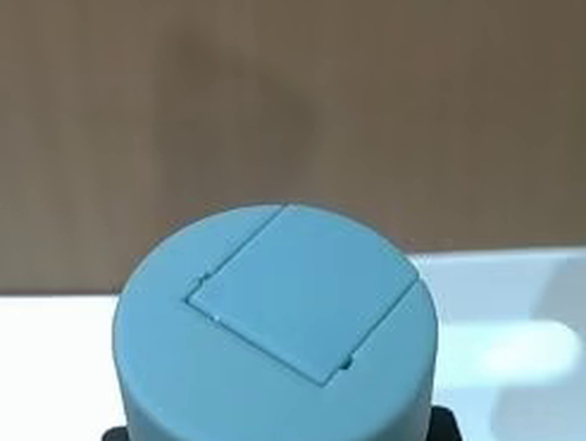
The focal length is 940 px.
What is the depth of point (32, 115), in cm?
44.2
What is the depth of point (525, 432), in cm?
36.1
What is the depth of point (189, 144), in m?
0.448
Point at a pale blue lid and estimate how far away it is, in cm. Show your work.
Location: (275, 327)
Endpoints: (117, 371), (432, 371)
Apparent span = 432 - 117 = 315 px
Actual span ≈ 4.3 cm
Depth = focal length * actual span / apparent span = 940 * 4.3 / 315 = 12.8 cm
